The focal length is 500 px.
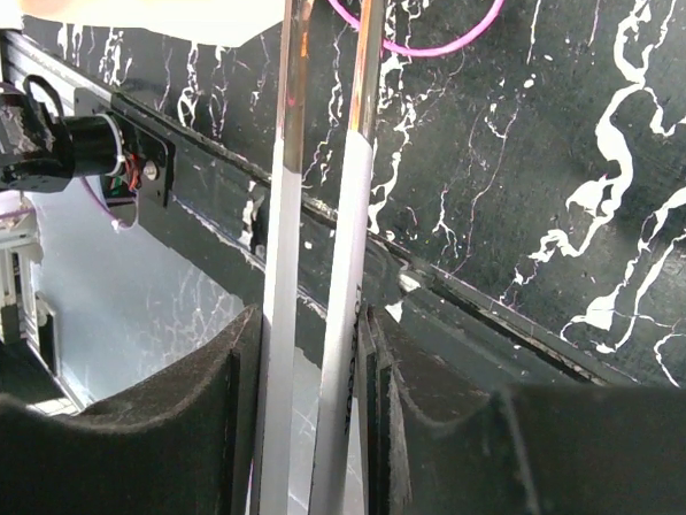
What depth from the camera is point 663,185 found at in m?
0.230

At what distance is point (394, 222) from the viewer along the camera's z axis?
1.090 ft

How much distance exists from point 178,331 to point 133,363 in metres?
0.153

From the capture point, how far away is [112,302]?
66.5 centimetres

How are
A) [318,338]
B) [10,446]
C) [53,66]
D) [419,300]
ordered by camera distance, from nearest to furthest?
[10,446] < [419,300] < [318,338] < [53,66]

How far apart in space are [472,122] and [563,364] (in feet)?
0.482

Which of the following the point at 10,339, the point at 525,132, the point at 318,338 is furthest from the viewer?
the point at 10,339

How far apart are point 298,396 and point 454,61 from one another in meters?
0.300

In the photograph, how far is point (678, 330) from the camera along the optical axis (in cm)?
24.0

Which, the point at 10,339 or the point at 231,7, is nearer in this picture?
the point at 231,7

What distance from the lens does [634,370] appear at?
257 mm

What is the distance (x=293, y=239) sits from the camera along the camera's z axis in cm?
13.0

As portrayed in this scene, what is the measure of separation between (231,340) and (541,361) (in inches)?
9.14

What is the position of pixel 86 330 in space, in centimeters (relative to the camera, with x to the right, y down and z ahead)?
(-38.8, 11.0, 74.7)

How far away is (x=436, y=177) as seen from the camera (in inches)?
12.02

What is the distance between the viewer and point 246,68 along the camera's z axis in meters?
0.390

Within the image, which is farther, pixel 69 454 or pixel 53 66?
pixel 53 66

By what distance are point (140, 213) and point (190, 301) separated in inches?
4.64

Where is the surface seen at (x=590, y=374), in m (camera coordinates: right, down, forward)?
(0.136, 0.064, 0.273)

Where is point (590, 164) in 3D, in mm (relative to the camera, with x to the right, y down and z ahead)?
(123, -46, 248)

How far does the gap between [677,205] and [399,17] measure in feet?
0.597

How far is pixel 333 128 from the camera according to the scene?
348 mm

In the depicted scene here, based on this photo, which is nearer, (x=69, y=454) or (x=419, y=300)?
(x=69, y=454)
